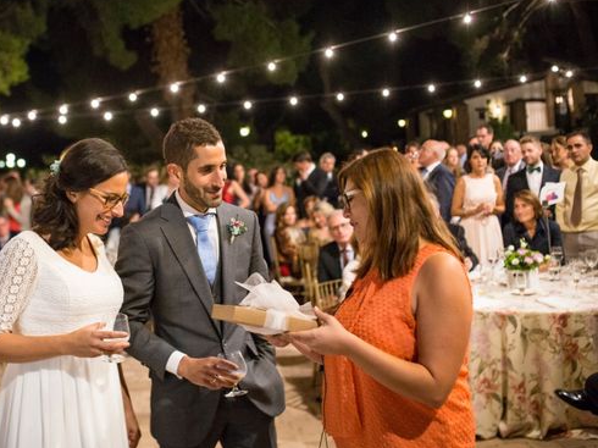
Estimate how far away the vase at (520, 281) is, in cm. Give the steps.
Edges: (507, 281), (538, 281)
Real size ≈ 20.5 cm
Apparent size = 538 − 507 = 31 px
Focal length ≈ 810 px
Depth = focal length × real size ÷ apparent size = 810 × 20.5 ÷ 31 = 535.6 cm
